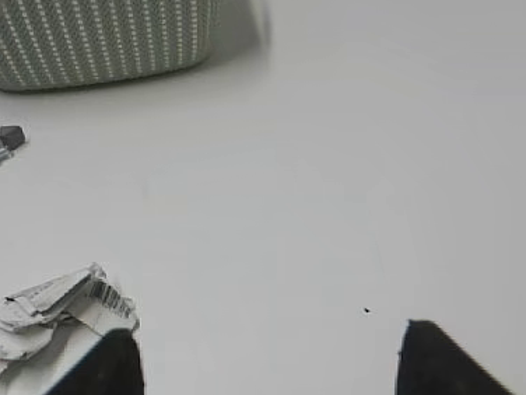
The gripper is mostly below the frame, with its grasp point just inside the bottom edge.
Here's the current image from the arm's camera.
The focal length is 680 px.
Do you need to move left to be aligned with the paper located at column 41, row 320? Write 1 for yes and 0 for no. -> 1
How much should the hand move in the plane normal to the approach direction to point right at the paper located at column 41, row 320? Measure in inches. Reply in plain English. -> Move the gripper 4.6 inches to the left and 4.5 inches down.
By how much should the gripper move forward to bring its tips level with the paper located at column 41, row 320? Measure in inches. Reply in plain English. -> 8.4 inches ahead.
